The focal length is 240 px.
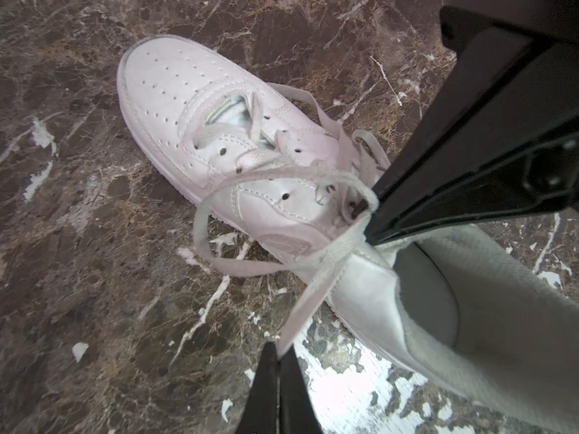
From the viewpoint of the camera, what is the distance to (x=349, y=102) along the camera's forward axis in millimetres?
231

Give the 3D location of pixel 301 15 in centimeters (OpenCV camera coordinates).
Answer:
(1.1, -18.2, 23.5)

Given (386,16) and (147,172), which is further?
(386,16)

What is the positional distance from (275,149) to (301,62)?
0.141 metres

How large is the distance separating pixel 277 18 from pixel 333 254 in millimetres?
228

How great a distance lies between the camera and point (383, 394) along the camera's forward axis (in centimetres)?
19.2

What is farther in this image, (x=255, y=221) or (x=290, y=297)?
(x=290, y=297)

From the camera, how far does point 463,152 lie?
0.085 meters

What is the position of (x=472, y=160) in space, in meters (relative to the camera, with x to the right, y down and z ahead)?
(0.059, -0.017, 0.082)

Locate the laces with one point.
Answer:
(317,277)

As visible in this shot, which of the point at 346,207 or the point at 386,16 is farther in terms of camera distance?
the point at 386,16

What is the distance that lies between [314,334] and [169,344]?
0.340 feet

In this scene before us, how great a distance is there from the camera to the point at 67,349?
0.485 feet

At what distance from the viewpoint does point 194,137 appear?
12.5 cm

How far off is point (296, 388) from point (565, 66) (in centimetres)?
10.9

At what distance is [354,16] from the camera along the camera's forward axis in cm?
25.0

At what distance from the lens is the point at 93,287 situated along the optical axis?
6.18 inches

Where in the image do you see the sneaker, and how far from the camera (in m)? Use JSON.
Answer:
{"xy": [179, 94], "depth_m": 0.133}

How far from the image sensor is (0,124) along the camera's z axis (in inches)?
6.28
